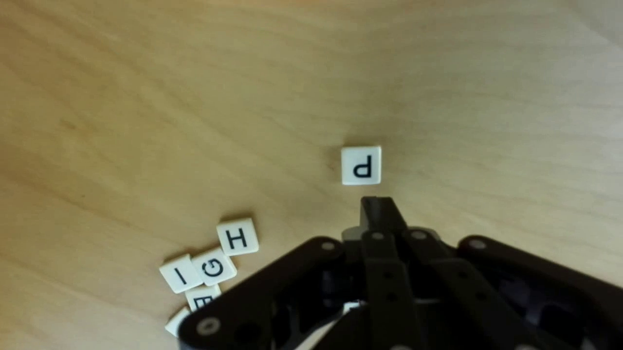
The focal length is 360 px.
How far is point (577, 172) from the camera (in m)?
0.170
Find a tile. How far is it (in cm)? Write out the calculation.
Position in the image: (236, 230)
Edges: (220, 241), (256, 233)
Span in pixels = √((256 − 220)² + (241 − 233)²) = 37 px
True span ≈ 2.0 cm
Distance from the camera = focal length × true span / span in pixels = 360 × 2.0 / 37 = 19.5 cm
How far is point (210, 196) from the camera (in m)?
0.185
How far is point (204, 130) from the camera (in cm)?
17.3
